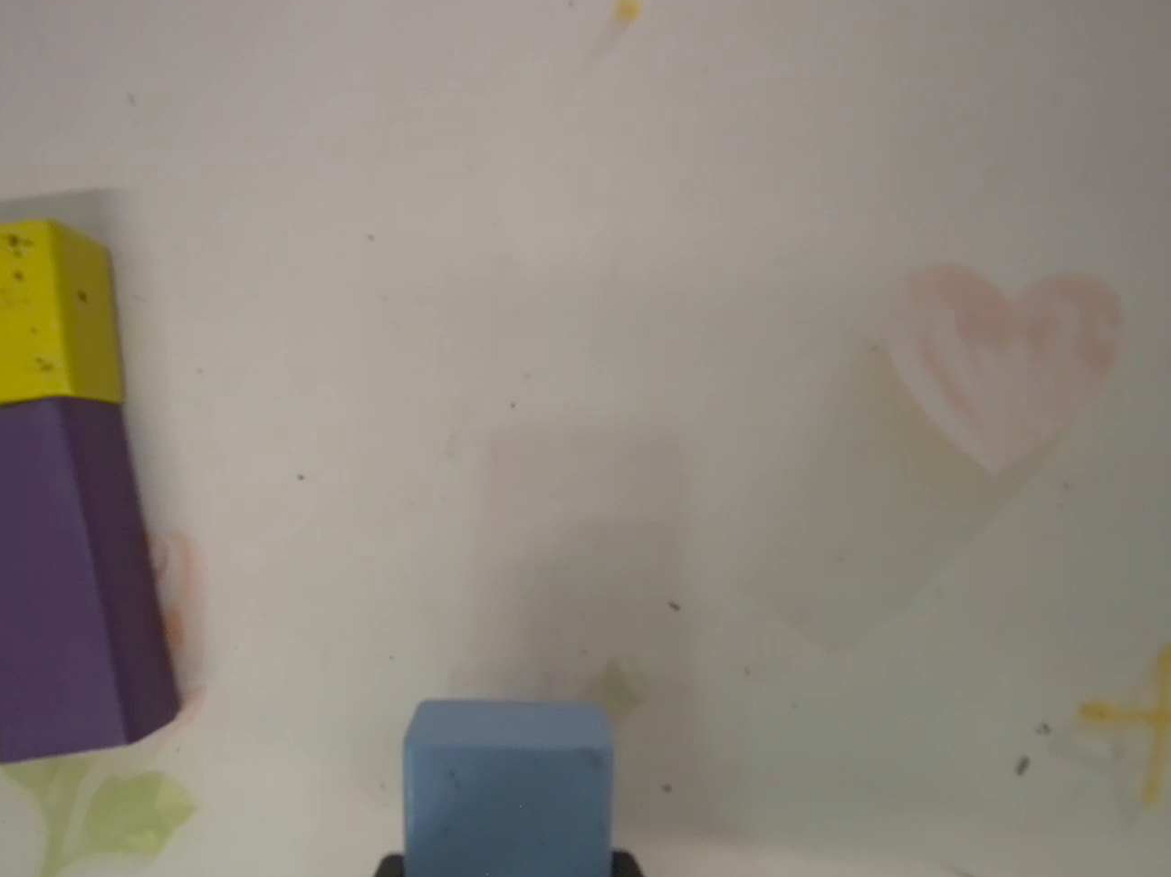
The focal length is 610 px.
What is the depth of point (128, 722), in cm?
11.5
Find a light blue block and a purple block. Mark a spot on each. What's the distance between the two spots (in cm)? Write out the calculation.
Light blue block: at (504, 763), depth ≈ 8.8 cm
Purple block: at (33, 465), depth ≈ 11.1 cm
Gap across the image ≈ 9.5 cm
Depth gap = 11.1 − 8.8 = 2.3 cm
Distance = √(gap across the image² + depth gap²) = √(9.5² + 2.3²) = 9.8 cm
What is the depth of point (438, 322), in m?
0.12
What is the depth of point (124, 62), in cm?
11.7
